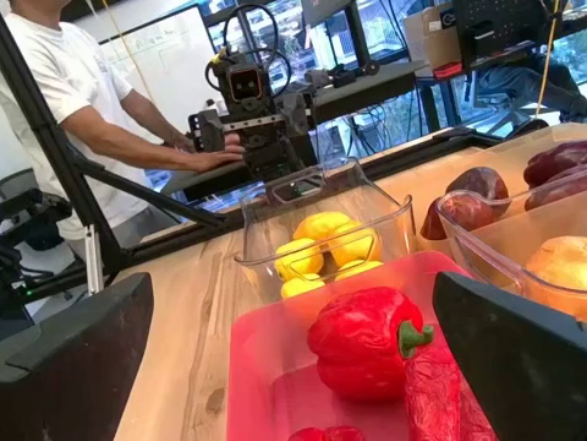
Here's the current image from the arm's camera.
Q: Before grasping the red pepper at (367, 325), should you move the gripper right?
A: Yep
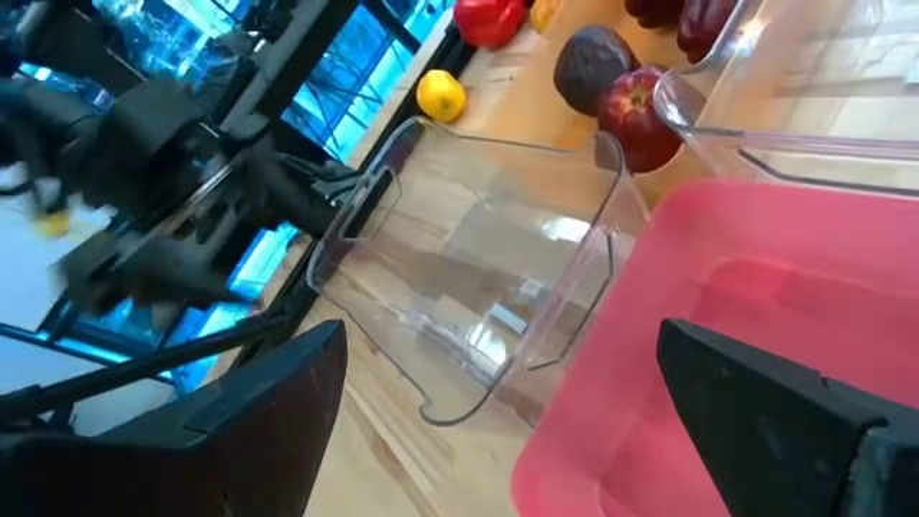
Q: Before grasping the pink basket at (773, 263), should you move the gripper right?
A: Yep
